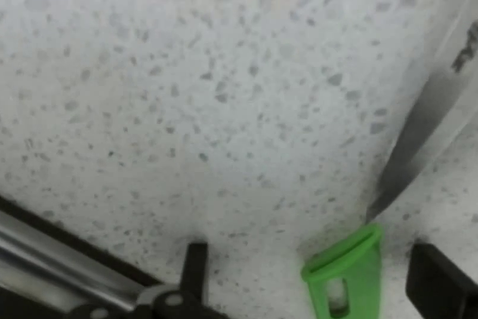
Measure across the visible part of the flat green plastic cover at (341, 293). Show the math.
Physical size ≈ 2.8 cm
Opposite edges: (308, 293), (380, 293)
Size in pixels = 380 - 308 = 72 px
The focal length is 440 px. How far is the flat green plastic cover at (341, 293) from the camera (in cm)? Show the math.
Distance = focal length · physical size / size in pixels = 440 · 2.8 / 72 = 17.1 cm
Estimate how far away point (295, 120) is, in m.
0.128
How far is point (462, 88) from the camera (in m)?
0.117
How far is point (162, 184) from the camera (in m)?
0.141
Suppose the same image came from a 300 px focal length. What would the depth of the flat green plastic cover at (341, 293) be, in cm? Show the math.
Distance = focal length · physical size / size in pixels = 300 · 2.8 / 72 = 11.7 cm
